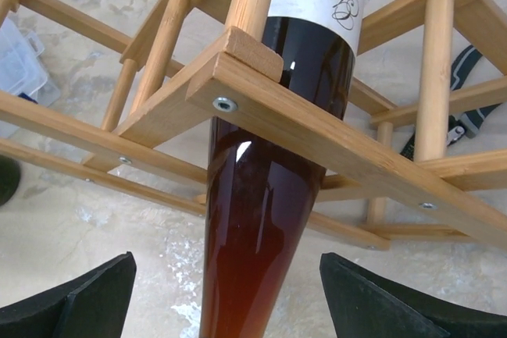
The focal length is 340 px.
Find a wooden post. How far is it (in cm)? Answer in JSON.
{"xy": [439, 17], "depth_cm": 16.7}
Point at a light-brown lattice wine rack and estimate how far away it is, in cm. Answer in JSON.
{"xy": [234, 71], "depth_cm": 9.2}
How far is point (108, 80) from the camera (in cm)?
41.8
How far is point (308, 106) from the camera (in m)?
0.104
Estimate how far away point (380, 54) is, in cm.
34.8
